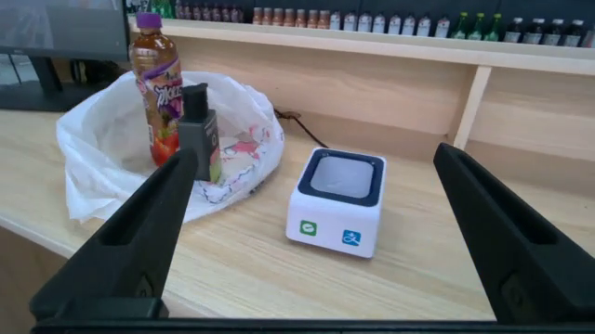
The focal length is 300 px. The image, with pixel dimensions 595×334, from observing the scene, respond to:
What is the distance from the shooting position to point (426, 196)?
0.439 m

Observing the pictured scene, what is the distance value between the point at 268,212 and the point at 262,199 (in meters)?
0.032

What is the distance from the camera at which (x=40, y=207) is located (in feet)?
1.300

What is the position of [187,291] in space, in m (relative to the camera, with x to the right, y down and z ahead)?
(-0.103, 0.118, 0.295)

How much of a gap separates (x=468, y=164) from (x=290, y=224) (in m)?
0.251

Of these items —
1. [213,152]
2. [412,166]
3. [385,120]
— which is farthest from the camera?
[385,120]

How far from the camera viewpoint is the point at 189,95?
38.3 cm

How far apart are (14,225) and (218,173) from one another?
0.247 metres

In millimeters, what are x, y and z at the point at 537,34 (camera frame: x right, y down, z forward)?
(1173, -654, 1463)

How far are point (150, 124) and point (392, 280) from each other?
0.393 m

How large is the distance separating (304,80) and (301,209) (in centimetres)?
43.4

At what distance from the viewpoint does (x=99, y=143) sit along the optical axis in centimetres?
44.5

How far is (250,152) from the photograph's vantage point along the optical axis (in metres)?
0.531

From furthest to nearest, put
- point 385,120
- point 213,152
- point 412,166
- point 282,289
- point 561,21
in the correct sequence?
point 561,21, point 385,120, point 412,166, point 213,152, point 282,289

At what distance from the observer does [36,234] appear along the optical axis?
355 mm

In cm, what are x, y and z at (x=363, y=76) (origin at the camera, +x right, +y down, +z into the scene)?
(14.2, -19.2, 63.0)

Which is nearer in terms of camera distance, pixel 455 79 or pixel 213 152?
pixel 213 152

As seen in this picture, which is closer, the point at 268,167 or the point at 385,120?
the point at 268,167

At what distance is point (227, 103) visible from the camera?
0.559m

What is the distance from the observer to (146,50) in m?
0.403

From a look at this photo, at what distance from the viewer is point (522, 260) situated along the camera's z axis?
2.93 inches

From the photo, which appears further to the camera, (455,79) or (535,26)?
(535,26)

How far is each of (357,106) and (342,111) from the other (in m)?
0.036
